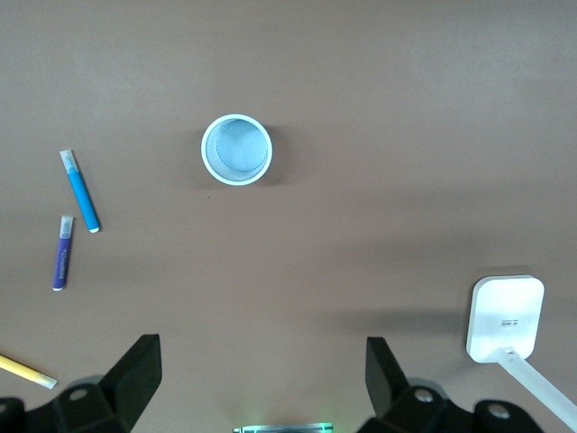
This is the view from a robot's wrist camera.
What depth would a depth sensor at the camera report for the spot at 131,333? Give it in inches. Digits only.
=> 24.2
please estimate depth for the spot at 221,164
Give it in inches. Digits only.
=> 20.1
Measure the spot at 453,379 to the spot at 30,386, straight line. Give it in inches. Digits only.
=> 31.1
